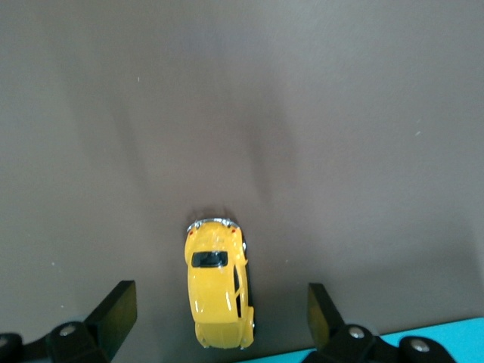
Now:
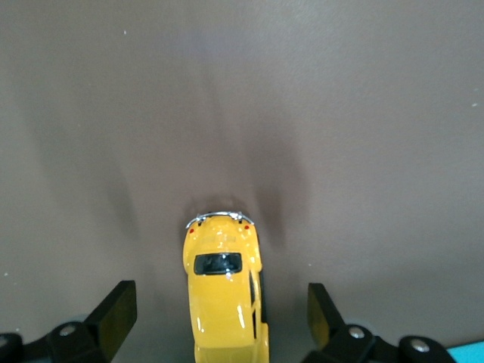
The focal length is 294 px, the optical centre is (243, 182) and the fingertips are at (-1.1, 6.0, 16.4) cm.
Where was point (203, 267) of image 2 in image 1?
[199, 261]
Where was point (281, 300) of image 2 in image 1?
[264, 288]
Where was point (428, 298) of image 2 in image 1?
[385, 290]
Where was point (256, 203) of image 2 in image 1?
[243, 211]
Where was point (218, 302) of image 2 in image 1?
[210, 289]
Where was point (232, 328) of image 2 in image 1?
[222, 309]
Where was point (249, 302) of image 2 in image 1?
[233, 290]
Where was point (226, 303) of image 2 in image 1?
[216, 289]
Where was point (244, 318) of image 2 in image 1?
[230, 301]
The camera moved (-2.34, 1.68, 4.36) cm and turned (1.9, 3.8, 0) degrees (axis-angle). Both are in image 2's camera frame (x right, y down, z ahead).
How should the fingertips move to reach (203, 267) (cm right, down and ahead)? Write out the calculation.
Match in image 1: (199, 261)
Lens distortion: small
Corrected for the turn = (199, 261) rotated by (-1.9, -3.8, 0) degrees = (178, 273)
Shift in x = 178 - 203 = -25 px
Pixels from centre = 178 - 243 = -65 px
Depth = (focal length × move right - pixels from centre × move ahead) / shift = (294 × (-2.34) - (-65) × 4.36) / (-25) = (-687.96 - (-283.4)) / (-25) = -404.56 / (-25) = 16.2 cm
Right of the camera = (x - centre x) × depth / focal length = (203 - 243) × 16.2 / 294 = -2.2 cm
Down from the camera = (y - centre y) × depth / focal length = (267 - 182) × 16.2 / 294 = 4.7 cm
Offset = (right, down, depth) - fingertips = (-2.2, 4.7, 16.2) - (-1.1, 6.0, 16.4) = (-1.1, -1.3, -0.2) cm
Between the fingers? maybe
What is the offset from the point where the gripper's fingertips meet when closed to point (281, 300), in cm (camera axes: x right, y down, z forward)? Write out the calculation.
Match in image 1: (264, 288)
Lens distortion: small
Corrected for the turn = (264, 288) rotated by (-1.9, -3.8, 0) degrees = (245, 299)
Shift in x = 245 - 281 = -36 px
Pixels from centre = 245 - 243 = 2 px
Depth = (focal length × move right - pixels from centre × move ahead) / shift = (294 × (-2.34) - 2 × 4.36) / (-36) = (-687.96 - 8.72) / (-36) = -696.68 / (-36) = 19.4 cm
Right of the camera = (x - centre x) × depth / focal length = (281 - 243) × 19.4 / 294 = 2.5 cm
Down from the camera = (y - centre y) × depth / focal length = (300 - 182) × 19.4 / 294 = 7.8 cm
Offset = (right, down, depth) - fingertips = (2.5, 7.8, 19.4) - (-1.1, 6.0, 16.4) = (3.6, 1.8, 3.0) cm
Between the fingers? no
